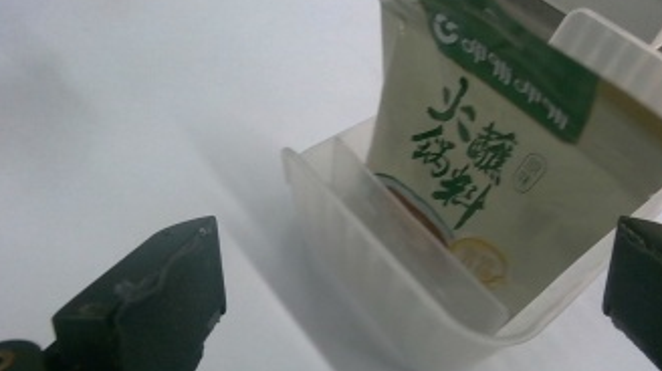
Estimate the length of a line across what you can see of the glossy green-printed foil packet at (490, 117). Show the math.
Physical span ~ 12.4 cm
Endpoints: (384, 11), (605, 232)
Span in pixels = sqrt((605 - 384)**2 + (232 - 11)**2) = 313 px
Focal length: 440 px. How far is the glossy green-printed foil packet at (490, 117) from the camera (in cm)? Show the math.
Distance = focal length * physical span / span in pixels = 440 * 12.4 / 313 = 17.4 cm
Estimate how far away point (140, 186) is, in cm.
27.5
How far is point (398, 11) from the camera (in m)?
0.176
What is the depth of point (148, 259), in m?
0.073
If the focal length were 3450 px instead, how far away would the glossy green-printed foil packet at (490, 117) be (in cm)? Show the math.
Distance = focal length * physical span / span in pixels = 3450 * 12.4 / 313 = 136.7 cm
